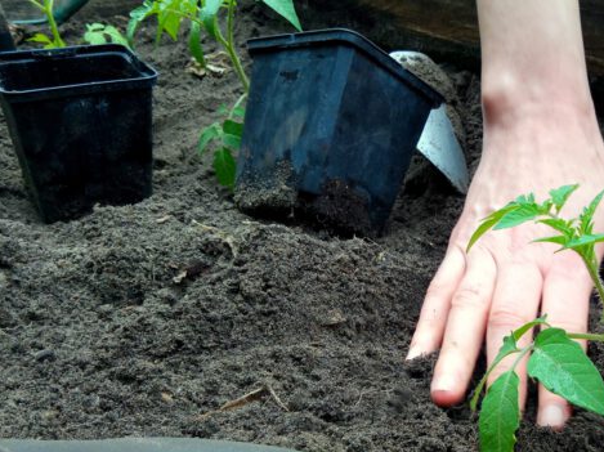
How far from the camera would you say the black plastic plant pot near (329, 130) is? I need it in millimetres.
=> ~644 millimetres
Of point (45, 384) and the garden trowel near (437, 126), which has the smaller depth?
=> point (45, 384)
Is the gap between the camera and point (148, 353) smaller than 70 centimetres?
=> yes
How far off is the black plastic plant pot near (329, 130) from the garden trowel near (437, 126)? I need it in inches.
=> ~4.2 inches
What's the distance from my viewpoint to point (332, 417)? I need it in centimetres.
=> ~50.4 centimetres
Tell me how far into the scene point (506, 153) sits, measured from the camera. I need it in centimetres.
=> ~65.5 centimetres
